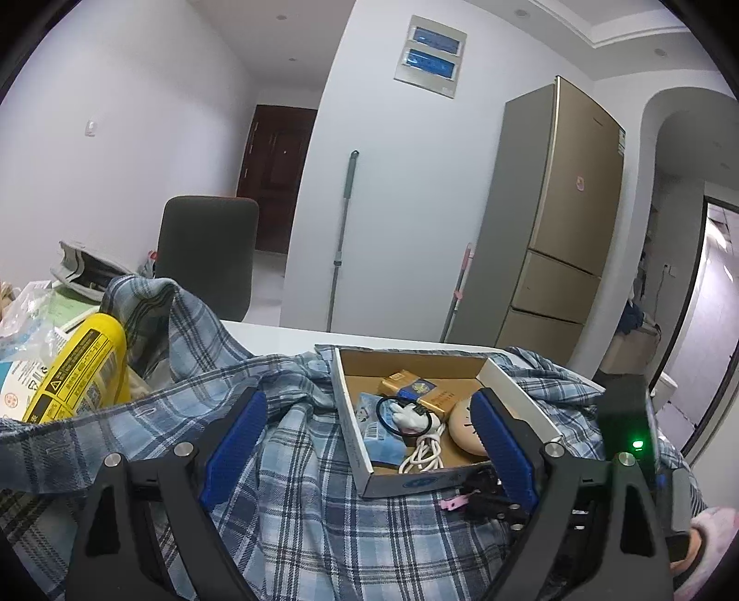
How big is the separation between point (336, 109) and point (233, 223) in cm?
79.0

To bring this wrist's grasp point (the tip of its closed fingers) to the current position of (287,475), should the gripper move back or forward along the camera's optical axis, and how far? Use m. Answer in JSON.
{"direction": "forward", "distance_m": 0.062}

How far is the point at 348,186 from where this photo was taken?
125.6 centimetres

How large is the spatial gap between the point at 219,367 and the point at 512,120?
1.597m

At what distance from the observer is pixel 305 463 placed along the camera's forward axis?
201 mm

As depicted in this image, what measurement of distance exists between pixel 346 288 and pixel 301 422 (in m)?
1.249

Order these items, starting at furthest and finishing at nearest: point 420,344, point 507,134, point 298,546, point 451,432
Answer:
1. point 507,134
2. point 420,344
3. point 451,432
4. point 298,546

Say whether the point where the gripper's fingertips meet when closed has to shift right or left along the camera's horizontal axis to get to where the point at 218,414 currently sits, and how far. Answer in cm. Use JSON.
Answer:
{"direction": "left", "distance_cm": 11.0}

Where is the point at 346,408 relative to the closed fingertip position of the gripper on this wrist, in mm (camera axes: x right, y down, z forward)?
(-21, 54, 121)

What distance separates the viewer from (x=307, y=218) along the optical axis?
130.5 cm

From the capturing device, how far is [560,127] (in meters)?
0.764

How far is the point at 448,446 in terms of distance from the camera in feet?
0.901

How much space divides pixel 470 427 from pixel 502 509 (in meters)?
0.116

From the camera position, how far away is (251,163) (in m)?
3.369

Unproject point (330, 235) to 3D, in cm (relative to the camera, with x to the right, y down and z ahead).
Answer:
(-19.2, -37.6, 135.0)

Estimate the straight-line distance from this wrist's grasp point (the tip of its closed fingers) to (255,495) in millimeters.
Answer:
132

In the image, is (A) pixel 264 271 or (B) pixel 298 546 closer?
(B) pixel 298 546

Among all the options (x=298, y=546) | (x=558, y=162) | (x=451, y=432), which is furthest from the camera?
(x=558, y=162)

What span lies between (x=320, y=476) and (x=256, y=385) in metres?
0.094

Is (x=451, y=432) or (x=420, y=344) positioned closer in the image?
(x=451, y=432)

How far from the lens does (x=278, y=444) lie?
20.9 cm

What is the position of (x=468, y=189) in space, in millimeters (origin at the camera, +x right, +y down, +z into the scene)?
(520, -643, 1331)

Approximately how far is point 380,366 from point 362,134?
1234mm

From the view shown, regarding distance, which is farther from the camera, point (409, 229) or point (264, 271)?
point (264, 271)

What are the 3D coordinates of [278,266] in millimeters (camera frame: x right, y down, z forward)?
(-1192, -609, 3586)

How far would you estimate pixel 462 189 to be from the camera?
1.328 metres

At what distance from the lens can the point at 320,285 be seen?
1438 millimetres
